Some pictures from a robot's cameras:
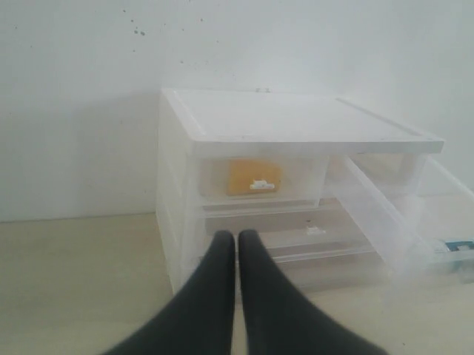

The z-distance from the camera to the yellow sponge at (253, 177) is 17.3 inches.
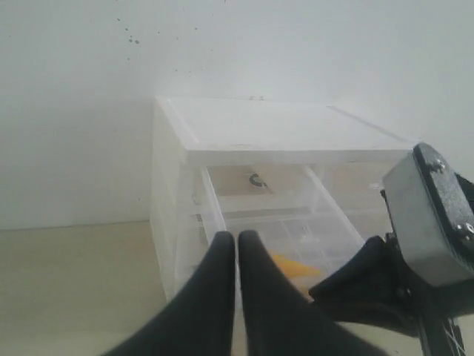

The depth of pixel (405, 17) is 26.2 inches.
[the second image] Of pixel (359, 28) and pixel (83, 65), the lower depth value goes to pixel (83, 65).
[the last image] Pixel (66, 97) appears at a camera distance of 21.5 inches.
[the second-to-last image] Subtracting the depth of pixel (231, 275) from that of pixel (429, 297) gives 18.2 inches.
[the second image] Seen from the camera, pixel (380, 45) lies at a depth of 26.5 inches.
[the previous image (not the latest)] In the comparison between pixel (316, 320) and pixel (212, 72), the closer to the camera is pixel (316, 320).
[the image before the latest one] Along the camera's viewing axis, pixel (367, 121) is 21.4 inches out.
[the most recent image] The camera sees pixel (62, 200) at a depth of 23.8 inches.
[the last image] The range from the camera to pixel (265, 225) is 18.4 inches.
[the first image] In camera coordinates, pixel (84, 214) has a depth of 24.8 inches.
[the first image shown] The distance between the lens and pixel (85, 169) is 23.6 inches.
